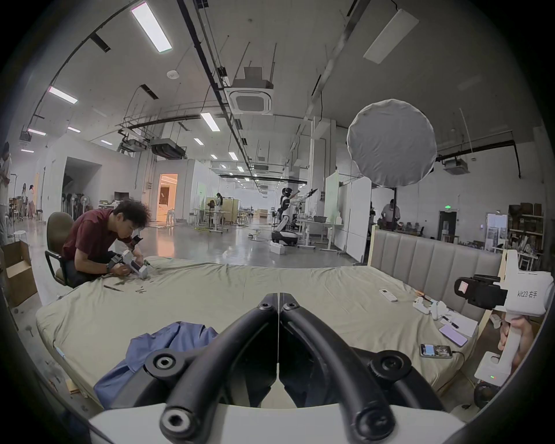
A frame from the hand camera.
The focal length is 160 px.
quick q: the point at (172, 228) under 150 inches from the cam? nope
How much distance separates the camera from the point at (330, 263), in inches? 119.9 inches
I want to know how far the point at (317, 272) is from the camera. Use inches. 47.0 inches
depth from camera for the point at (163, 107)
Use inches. 185.5 inches
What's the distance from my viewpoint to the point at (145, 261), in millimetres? 936 millimetres
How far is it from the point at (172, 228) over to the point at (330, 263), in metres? 5.396 metres
